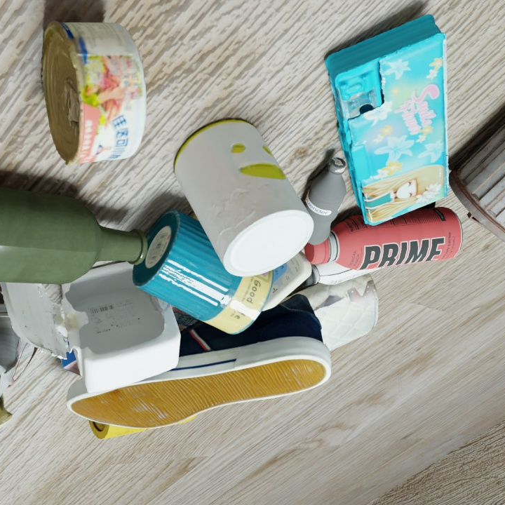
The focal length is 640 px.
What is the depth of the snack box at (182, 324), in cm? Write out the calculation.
Edges: (62, 367), (188, 315)
Actual size ≈ 15.3 cm
Size in the image = sqrt((188 - 62)^2 + (367 - 315)^2) = 136 px
Depth = focal length * actual size / size in the image = 640 * 15.3 / 136 = 72.0 cm
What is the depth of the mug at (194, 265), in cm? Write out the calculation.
Edges: (146, 236), (267, 301)
Actual size ≈ 12.7 cm
Size in the image = sqrt((267 - 146)^2 + (301 - 236)^2) = 137 px
Depth = focal length * actual size / size in the image = 640 * 12.7 / 137 = 59.3 cm
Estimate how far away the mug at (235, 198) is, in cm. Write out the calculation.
Edges: (202, 126), (281, 265)
Actual size ≈ 13.3 cm
Size in the image = sqrt((281 - 202)^2 + (265 - 126)^2) = 160 px
Depth = focal length * actual size / size in the image = 640 * 13.3 / 160 = 53.2 cm
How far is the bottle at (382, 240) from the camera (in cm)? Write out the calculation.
Edges: (304, 249), (461, 231)
Actual size ≈ 18.1 cm
Size in the image = sqrt((461 - 304)^2 + (249 - 231)^2) = 158 px
Depth = focal length * actual size / size in the image = 640 * 18.1 / 158 = 73.3 cm
